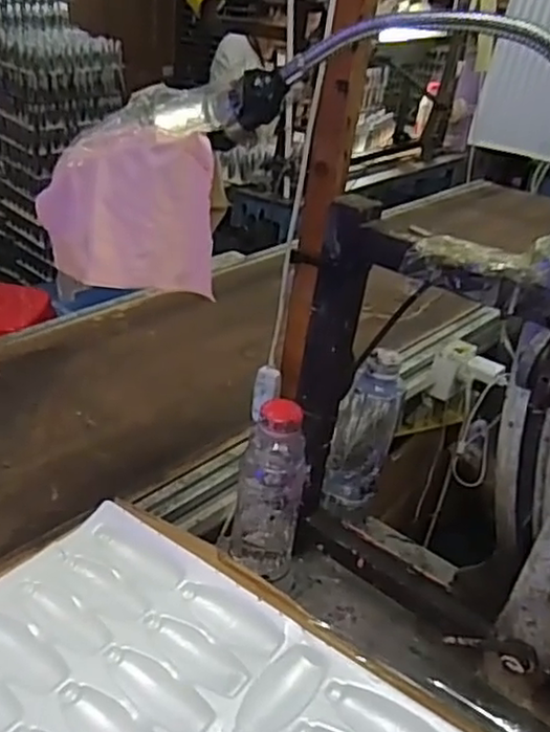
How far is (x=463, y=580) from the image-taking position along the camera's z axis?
2.247ft

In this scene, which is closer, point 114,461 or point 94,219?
point 94,219

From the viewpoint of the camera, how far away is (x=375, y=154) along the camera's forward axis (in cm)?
267.6

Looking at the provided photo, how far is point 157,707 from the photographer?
1.733 feet

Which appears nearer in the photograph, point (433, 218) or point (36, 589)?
point (36, 589)

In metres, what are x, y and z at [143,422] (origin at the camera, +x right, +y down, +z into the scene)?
(-0.195, 0.085, 0.988)

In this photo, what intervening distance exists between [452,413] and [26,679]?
1.189 m

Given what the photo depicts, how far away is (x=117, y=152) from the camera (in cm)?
53.9

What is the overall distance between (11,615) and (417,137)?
2492mm

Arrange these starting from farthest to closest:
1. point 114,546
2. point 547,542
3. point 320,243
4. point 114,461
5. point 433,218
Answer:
point 433,218 > point 114,461 > point 114,546 > point 320,243 > point 547,542

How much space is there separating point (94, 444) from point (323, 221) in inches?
20.03

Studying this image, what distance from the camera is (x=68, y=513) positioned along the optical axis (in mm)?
814

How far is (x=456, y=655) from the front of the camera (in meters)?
0.639

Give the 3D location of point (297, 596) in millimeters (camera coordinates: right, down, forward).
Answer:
(22, 241, 694)

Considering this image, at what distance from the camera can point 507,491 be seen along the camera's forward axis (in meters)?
0.627

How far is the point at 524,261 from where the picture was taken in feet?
1.616

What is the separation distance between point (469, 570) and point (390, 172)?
6.715 ft

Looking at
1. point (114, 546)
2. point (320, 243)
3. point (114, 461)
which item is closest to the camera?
point (320, 243)

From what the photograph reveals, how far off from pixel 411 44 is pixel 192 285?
2.174 m

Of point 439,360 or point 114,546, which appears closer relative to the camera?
point 114,546

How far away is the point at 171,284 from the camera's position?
1.895ft

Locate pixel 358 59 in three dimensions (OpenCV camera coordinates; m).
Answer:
(0.057, -0.218, 0.533)

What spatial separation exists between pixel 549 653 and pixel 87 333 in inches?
37.11
